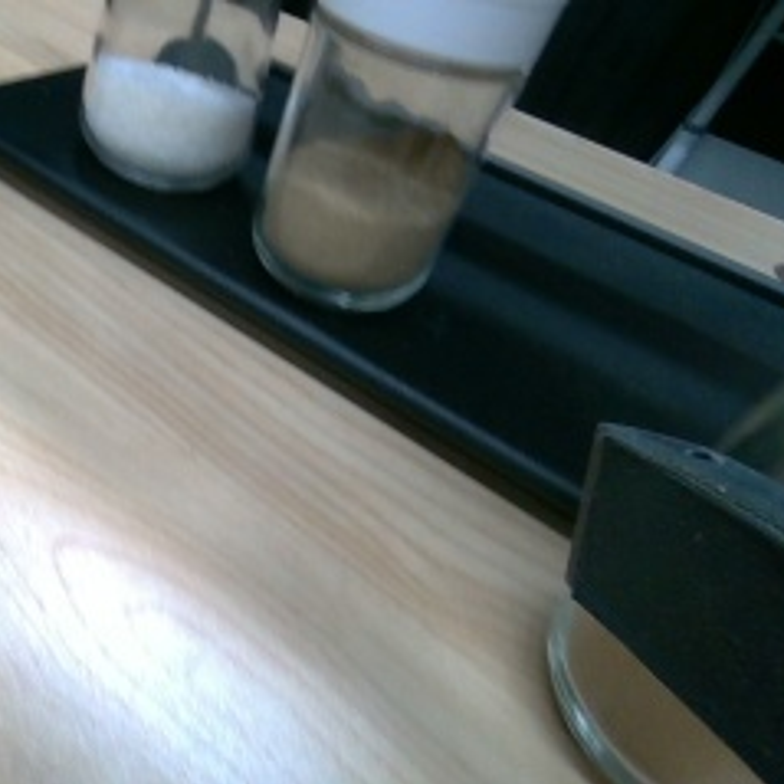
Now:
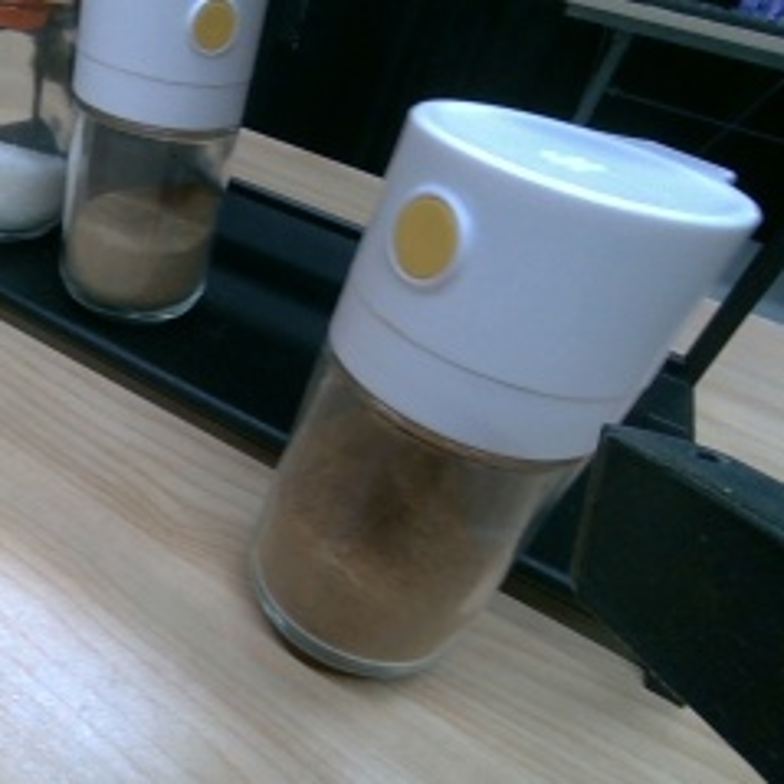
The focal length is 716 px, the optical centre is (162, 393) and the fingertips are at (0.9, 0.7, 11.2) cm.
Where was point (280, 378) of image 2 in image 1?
[545, 402]
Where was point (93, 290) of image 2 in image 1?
[296, 263]
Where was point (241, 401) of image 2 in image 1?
[494, 427]
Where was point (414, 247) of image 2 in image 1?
out of view
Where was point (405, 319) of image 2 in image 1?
out of view
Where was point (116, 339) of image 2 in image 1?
[328, 330]
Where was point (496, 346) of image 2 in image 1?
out of view
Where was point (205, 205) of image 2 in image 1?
[454, 167]
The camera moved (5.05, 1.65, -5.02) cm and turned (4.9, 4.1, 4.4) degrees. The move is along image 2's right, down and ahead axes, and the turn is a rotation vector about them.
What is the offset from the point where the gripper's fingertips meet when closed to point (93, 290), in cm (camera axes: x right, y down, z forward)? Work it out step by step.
In image 1: (296, 263)
Lens distortion: small
With the camera's turn undone = (296, 263) rotated by (-4.9, -4.1, -4.4) degrees = (235, 319)
Parallax in x = 235 - 93 = 142 px
Pixels from centre = 235 - 162 = 73 px
Depth = (focal length * move right - pixels from centre * move ahead) / parallax = (716 * 5.05 - 73 * (-5.02)) / 142 = (3615.8 - (-366.46)) / 142 = 3982.26 / 142 = 28.0 cm
Right of the camera = (x - centre x) * depth / focal length = (93 - 162) * 28.0 / 716 = -2.7 cm
Down from the camera = (y - centre y) * depth / focal length = (290 - 393) * 28.0 / 716 = -4.0 cm
Offset = (right, down, depth) - fingertips = (-2.7, -4.0, 28.0) - (0.9, 0.7, 11.2) = (-3.6, -4.7, 16.8) cm
Between the fingers? no
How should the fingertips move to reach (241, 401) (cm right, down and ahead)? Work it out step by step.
In image 1: (494, 427)
Lens distortion: small
With the camera's turn undone = (494, 427) rotated by (-4.9, -4.1, -4.4) degrees = (439, 464)
Parallax in x = 439 - 241 = 198 px
Pixels from centre = 439 - 162 = 277 px
Depth = (focal length * move right - pixels from centre * move ahead) / parallax = (716 * 5.05 - 277 * (-5.02)) / 198 = (3615.8 - (-1390.54)) / 198 = 5006.34 / 198 = 25.3 cm
Right of the camera = (x - centre x) * depth / focal length = (241 - 162) * 25.3 / 716 = 2.8 cm
Down from the camera = (y - centre y) * depth / focal length = (401 - 393) * 25.3 / 716 = 0.3 cm
Offset = (right, down, depth) - fingertips = (2.8, 0.3, 25.3) - (0.9, 0.7, 11.2) = (1.9, -0.4, 14.1) cm
Between the fingers? no
